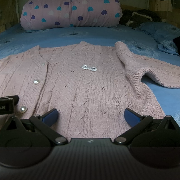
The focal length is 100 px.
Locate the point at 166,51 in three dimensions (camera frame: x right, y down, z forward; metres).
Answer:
(0.350, -0.172, 0.346)

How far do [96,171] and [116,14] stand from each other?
85.2 cm

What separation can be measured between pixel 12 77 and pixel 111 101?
0.826 feet

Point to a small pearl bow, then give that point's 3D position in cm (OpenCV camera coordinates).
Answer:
[91,69], at (0.3, -4.8, 23.2)

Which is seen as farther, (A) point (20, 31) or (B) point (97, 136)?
(A) point (20, 31)

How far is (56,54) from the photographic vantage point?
29.8 centimetres

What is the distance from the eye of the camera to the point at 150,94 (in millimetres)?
147

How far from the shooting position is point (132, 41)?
0.43 m

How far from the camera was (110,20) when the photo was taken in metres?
0.65

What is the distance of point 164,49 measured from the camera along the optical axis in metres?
0.37

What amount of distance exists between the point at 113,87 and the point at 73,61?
13.3cm

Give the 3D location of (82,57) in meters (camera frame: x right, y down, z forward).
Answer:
(-0.022, -0.092, 0.277)

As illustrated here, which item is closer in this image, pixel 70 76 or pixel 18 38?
pixel 70 76

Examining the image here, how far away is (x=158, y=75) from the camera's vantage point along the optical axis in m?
0.21

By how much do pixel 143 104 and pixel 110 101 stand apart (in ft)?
0.18

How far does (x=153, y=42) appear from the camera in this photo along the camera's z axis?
463 mm

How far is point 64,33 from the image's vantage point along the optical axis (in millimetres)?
582
